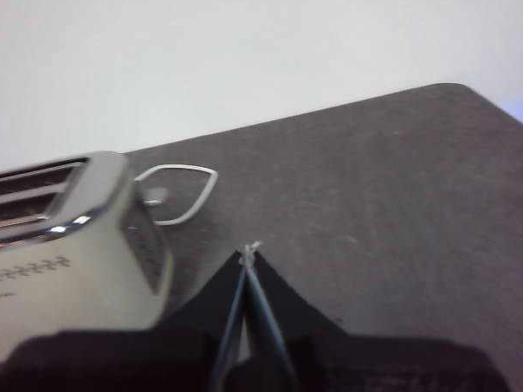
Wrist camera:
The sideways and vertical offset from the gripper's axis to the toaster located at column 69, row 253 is 16 centimeters left and 11 centimeters down.
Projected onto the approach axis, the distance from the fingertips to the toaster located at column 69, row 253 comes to 18 centimeters.
